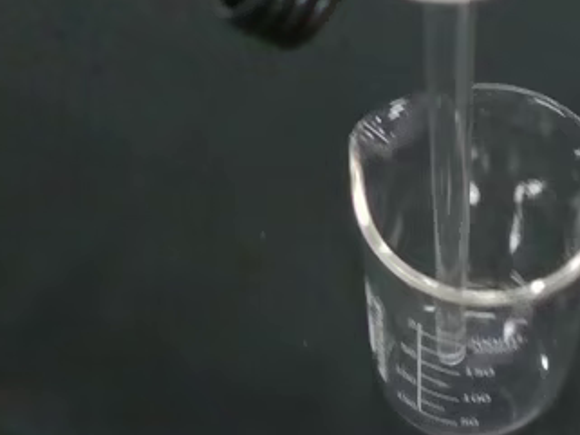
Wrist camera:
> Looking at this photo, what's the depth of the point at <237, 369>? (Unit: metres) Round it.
Somewhere near 0.37 metres.
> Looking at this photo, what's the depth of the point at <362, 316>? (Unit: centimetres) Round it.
38 centimetres or so.
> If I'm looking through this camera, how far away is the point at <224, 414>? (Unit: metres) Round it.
The depth is 0.36 metres.
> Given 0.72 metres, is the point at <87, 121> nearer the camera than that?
Yes
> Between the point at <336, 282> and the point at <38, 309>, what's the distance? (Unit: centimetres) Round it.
Estimated: 10 centimetres.
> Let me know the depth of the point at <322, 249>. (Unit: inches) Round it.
Approximately 15 inches.
